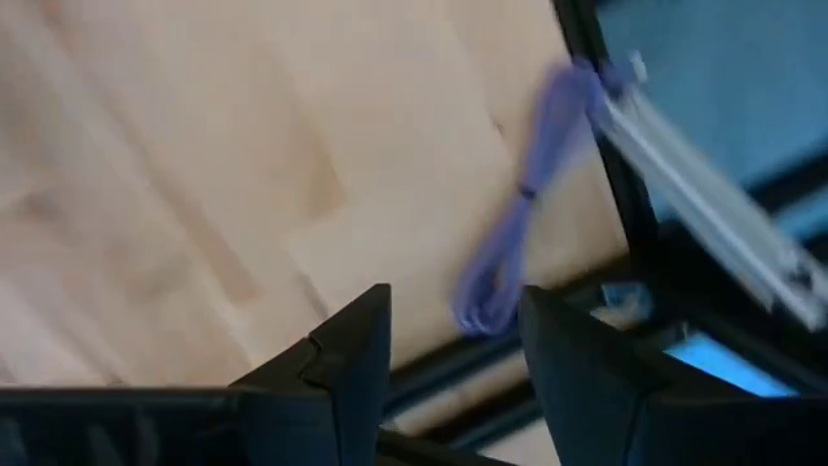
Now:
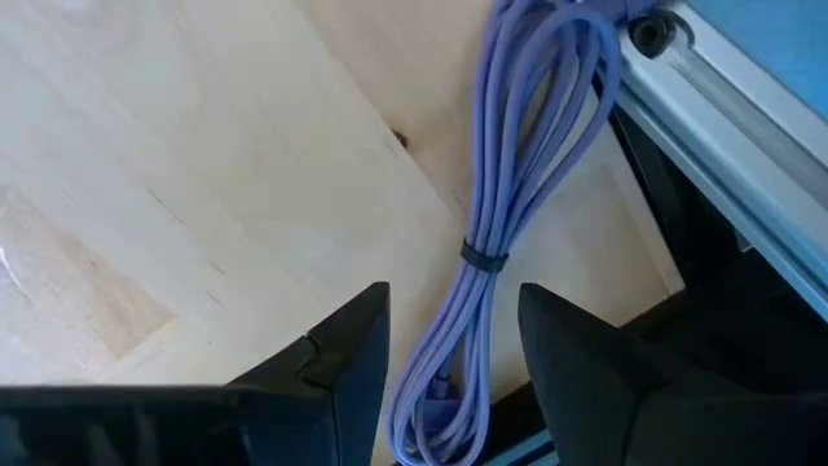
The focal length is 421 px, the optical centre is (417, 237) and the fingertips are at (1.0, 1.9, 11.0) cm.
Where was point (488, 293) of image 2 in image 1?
[527, 217]
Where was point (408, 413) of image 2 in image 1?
[467, 291]
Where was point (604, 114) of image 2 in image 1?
[595, 134]
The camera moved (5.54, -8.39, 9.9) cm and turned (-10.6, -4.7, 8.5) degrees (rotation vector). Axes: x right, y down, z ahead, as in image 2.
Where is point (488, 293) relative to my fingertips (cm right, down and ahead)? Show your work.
Same point in image 1: (527, 217)
Lens distortion: small
Corrected for the turn = (527, 217) rotated by (10.6, 4.7, -8.5) degrees = (558, 116)
Parallax in y = 116 − 293 = -177 px
Pixels from centre = 116 − 237 = -121 px
Depth = (focal length × move down − pixels from centre × move ahead) ÷ parallax = (421 × (-8.39) − (-121) × 9.9) ÷ (-177) = (-3532.19 − (-1197.9)) ÷ (-177) = -2334.29 ÷ (-177) = 13.2 cm
Right of the camera = (x − centre x) × depth ÷ focal length = (488 − 417) × 13.2 ÷ 421 = 2.2 cm
Down from the camera = (y − centre y) × depth ÷ focal length = (293 − 237) × 13.2 ÷ 421 = 1.8 cm
Offset = (right, down, depth) − fingertips = (2.2, 1.8, 13.2) − (1.0, 1.9, 11.0) = (1.2, -0.1, 2.2) cm
Between the fingers? no
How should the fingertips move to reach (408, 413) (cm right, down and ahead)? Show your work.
Same point in image 1: (467, 291)
Lens distortion: small
Corrected for the turn = (467, 291) rotated by (10.6, 4.7, -8.5) degrees = (504, 203)
Parallax in y = 203 − 413 = -210 px
Pixels from centre = 203 − 237 = -34 px
Depth = (focal length × move down − pixels from centre × move ahead) ÷ parallax = (421 × (-8.39) − (-34) × 9.9) ÷ (-210) = (-3532.19 − (-336.6)) ÷ (-210) = -3195.59 ÷ (-210) = 15.2 cm
Right of the camera = (x − centre x) × depth ÷ focal length = (408 − 417) × 15.2 ÷ 421 = -0.3 cm
Down from the camera = (y − centre y) × depth ÷ focal length = (413 − 237) × 15.2 ÷ 421 = 6.4 cm
Offset = (right, down, depth) − fingertips = (-0.3, 6.4, 15.2) − (1.0, 1.9, 11.0) = (-1.3, 4.5, 4.2) cm
Between the fingers? no
